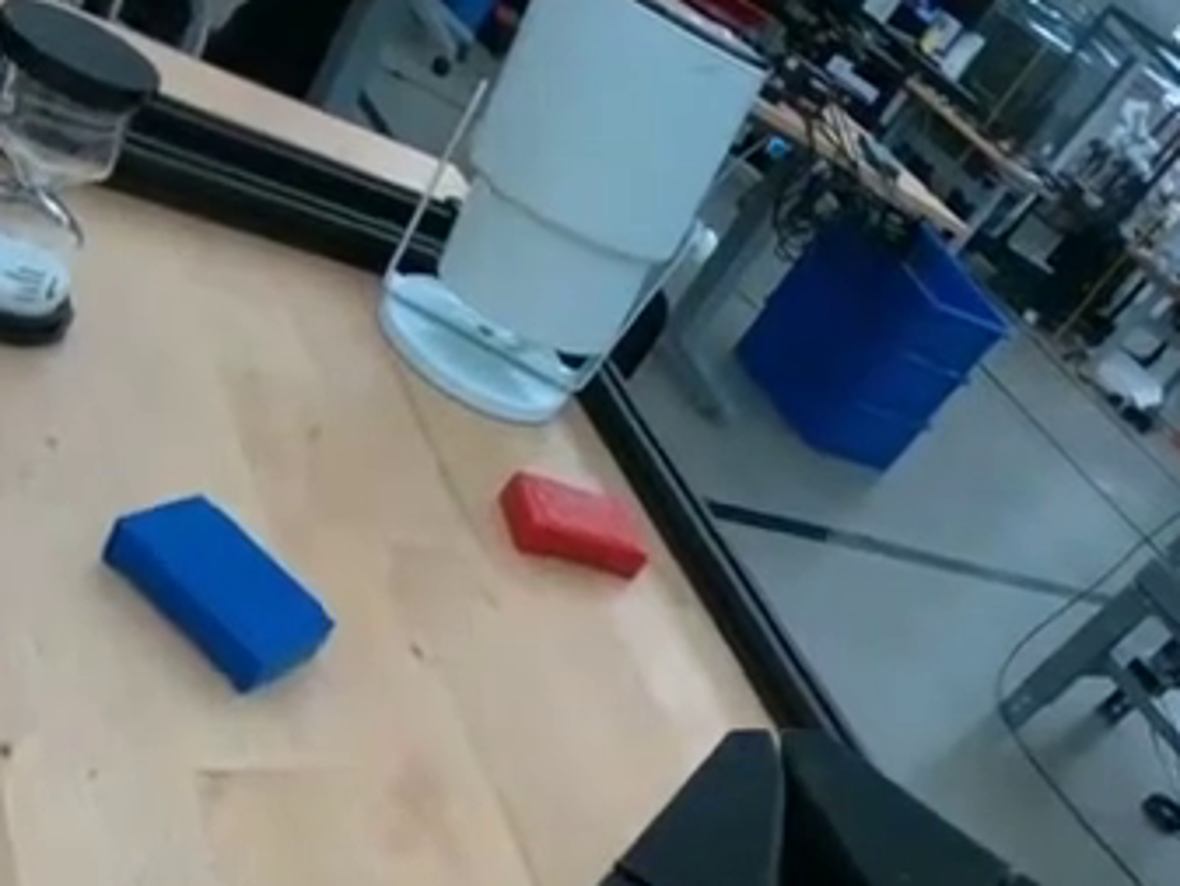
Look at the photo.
A vertical line sweeps across the photo from right to left. Which does it reach last, the blue block at (x=222, y=590) or the red block at (x=575, y=523)?
Answer:
the blue block
Which would survive longer if the image were gradually cropped from the right: the blue block at (x=222, y=590) or the red block at (x=575, y=523)?
Answer:
the blue block
